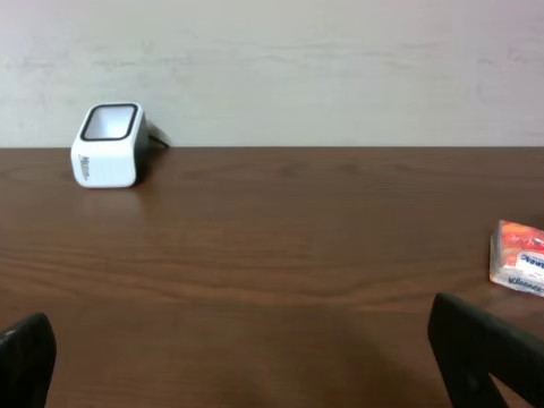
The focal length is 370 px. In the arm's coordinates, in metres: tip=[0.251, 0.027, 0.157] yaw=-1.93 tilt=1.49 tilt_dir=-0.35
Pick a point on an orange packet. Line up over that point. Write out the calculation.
Orange packet: at (528, 261)
Where the gripper would land: below the picture
Offset right in the picture ≈ 0.246 m
Offset up in the picture ≈ 0.183 m
Picture right, in the arm's axes = (cos(yaw), sin(yaw)) = (cos(-1.93), sin(-1.93)) = (-0.352, -0.936)
Picture up, in the arm's axes = (-sin(yaw), cos(yaw)) = (0.936, -0.352)
Move = offset right * picture right + offset up * picture up = 0.246 * (-0.352, -0.936) + 0.183 * (0.936, -0.352) = (0.085, -0.295) m
Target = tip + move = (0.251, 0.027) + (0.085, -0.295) = (0.336, -0.268) m
Distance to move = sqrt(0.085^2 + (-0.295)^2) = 0.307 m
Lined up to begin with (within 0.02 m)? 0.307 >= 0.02, so no
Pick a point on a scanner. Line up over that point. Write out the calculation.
Scanner: at (109, 144)
Where the gripper would land: below the picture
Offset right in the picture ≈ -0.171 m
Offset up in the picture ≈ 0.398 m
Picture right, in the arm's axes = (cos(yaw), sin(yaw)) = (cos(-1.93), sin(-1.93)) = (-0.352, -0.936)
Picture up, in the arm's axes = (-sin(yaw), cos(yaw)) = (0.936, -0.352)
Move = offset right * picture right + offset up * picture up = -0.171 * (-0.352, -0.936) + 0.398 * (0.936, -0.352) = (0.433, 0.020) m
Target = tip + move = (0.251, 0.027) + (0.433, 0.020) = (0.684, 0.047) m
Distance to move = sqrt(0.433^2 + 0.020^2) = 0.433 m
Lined up to begin with (within 0.02 m)? 0.433 >= 0.02, so no
